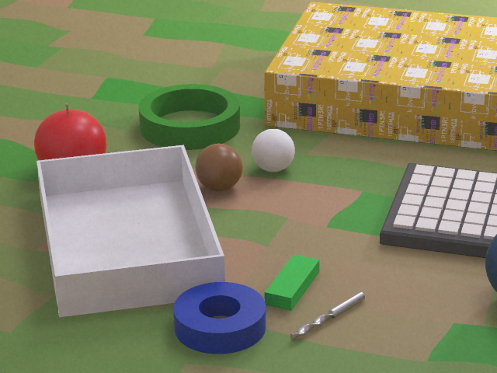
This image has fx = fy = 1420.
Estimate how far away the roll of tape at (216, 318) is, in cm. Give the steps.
Physical span ≈ 6.9 cm
Edges: (174, 318), (265, 318)
Span in the image = 265 - 174 = 91 px
Distance = focal length × physical span / span in the image = 1420 × 6.9 / 91 = 107.7 cm
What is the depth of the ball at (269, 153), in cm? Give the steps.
Physical span ≈ 3.8 cm
Edges: (258, 165), (288, 135)
Span in the image = √((288 - 258)² + (165 - 135)²) = 42 px
Distance = focal length × physical span / span in the image = 1420 × 3.8 / 42 = 128.5 cm
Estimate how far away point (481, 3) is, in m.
1.679
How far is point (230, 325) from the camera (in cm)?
106.3
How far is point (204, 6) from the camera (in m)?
1.685
